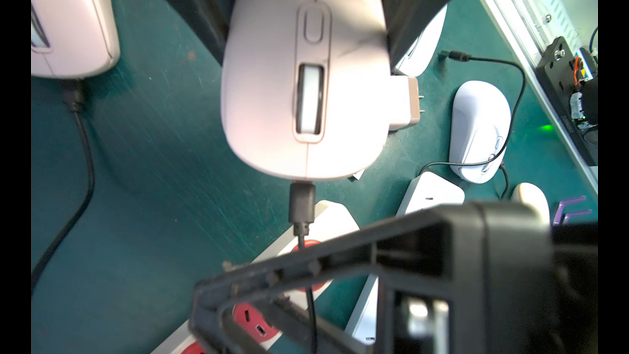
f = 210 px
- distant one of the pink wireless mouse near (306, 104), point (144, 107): Point (144, 107).
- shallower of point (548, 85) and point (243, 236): Point (243, 236).
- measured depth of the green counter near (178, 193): 15.2 centimeters.
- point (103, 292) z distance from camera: 13.7 centimeters.
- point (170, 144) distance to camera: 15.2 centimeters.
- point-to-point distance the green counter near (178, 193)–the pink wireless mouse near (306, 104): 13.3 centimeters.
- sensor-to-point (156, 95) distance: 15.0 centimeters.
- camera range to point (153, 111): 14.9 centimeters.
